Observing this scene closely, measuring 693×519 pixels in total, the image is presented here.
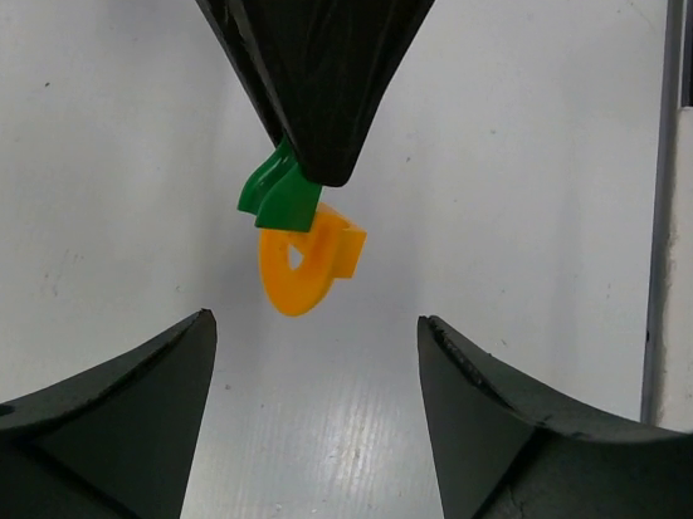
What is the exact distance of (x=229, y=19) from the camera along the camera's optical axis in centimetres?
12.6

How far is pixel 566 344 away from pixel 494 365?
0.262 meters

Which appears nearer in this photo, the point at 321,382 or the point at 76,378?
the point at 76,378

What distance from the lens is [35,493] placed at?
0.202ft

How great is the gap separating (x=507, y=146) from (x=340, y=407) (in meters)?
0.211

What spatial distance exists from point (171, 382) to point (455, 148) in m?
0.274

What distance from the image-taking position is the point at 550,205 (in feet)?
1.139

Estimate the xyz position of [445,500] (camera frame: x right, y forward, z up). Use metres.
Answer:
(0.023, 0.114, -0.057)

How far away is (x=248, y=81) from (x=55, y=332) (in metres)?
0.204

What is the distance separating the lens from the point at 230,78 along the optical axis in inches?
12.12

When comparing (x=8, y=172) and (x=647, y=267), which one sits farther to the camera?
(x=647, y=267)

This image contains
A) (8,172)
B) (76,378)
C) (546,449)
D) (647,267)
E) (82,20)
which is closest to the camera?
(546,449)

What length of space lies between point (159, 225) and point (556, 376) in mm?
272

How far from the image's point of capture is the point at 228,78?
12.10 inches

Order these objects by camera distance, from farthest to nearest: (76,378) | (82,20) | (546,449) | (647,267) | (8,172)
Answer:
(647,267)
(82,20)
(8,172)
(76,378)
(546,449)

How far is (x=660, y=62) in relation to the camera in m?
0.390

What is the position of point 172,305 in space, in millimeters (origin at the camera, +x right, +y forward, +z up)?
(-100, 280, -27)

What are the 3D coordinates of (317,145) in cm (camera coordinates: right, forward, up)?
(-0.8, 13.7, 3.2)

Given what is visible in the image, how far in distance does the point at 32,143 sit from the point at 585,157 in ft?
1.192

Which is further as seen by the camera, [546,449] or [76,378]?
[76,378]

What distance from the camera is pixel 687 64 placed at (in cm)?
38.5

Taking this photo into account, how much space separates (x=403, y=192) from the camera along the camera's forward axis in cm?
32.3

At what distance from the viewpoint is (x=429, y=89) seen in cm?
33.9
